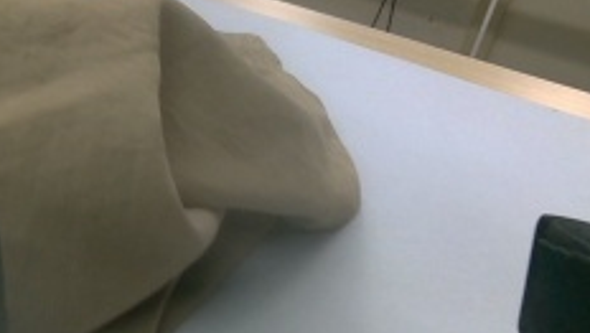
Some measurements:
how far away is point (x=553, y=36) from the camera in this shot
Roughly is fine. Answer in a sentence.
The camera sees point (x=553, y=36) at a depth of 1425 mm.

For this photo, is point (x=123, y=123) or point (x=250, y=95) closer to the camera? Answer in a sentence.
Comparing point (x=123, y=123) with point (x=250, y=95), the nearer to the camera is point (x=123, y=123).

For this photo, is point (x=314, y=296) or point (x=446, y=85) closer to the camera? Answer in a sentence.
Of point (x=314, y=296) and point (x=446, y=85), the shallower in depth is point (x=314, y=296).

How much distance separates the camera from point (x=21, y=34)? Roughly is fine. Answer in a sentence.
The photo places point (x=21, y=34) at a depth of 141 mm.

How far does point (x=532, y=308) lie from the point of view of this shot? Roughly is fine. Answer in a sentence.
From the look of it, point (x=532, y=308) is 95 mm from the camera.

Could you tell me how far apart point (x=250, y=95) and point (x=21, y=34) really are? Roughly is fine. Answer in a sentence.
Point (x=250, y=95) and point (x=21, y=34) are 71 mm apart.

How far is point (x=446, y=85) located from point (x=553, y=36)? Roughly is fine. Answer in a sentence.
Point (x=446, y=85) and point (x=553, y=36) are 1173 mm apart.

